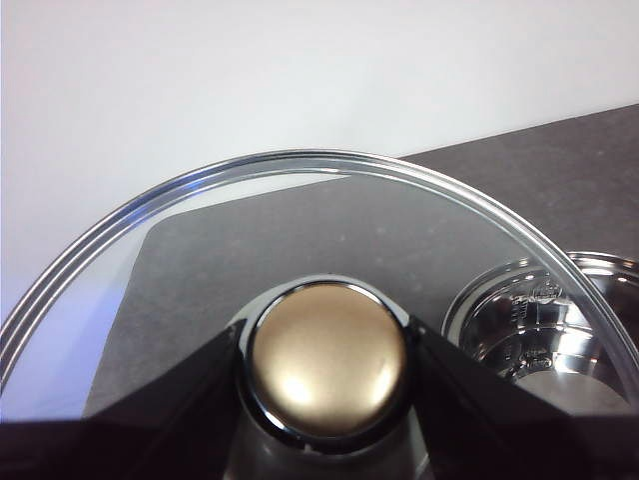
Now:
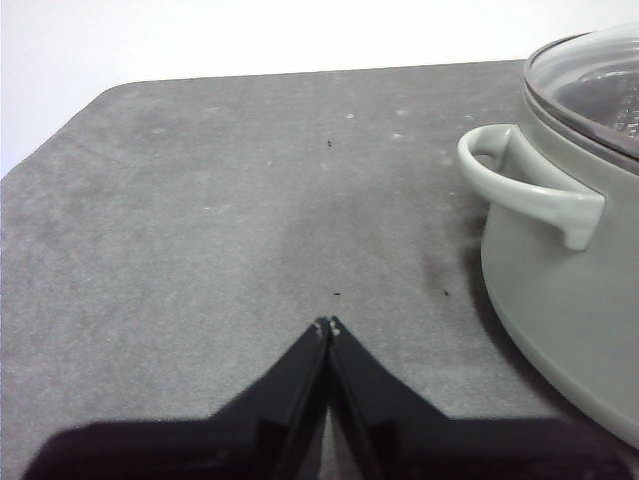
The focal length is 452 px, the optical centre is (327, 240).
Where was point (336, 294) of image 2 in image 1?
hidden
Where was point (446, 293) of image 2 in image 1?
hidden
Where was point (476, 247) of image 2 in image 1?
hidden
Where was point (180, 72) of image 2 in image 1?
[202, 201]
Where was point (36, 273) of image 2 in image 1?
hidden
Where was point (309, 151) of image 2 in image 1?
hidden
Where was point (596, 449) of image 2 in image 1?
on the gripper
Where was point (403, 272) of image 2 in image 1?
hidden
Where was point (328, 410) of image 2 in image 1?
on the gripper
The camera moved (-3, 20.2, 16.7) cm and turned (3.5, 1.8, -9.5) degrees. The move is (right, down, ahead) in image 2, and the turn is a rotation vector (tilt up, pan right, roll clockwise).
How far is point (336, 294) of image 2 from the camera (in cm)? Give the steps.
Same point in image 1: hidden, so can't triangulate
Estimated depth ≈ 30.8 cm
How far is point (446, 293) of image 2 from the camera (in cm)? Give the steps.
Same point in image 1: hidden, so can't triangulate
Estimated depth ≈ 30.4 cm
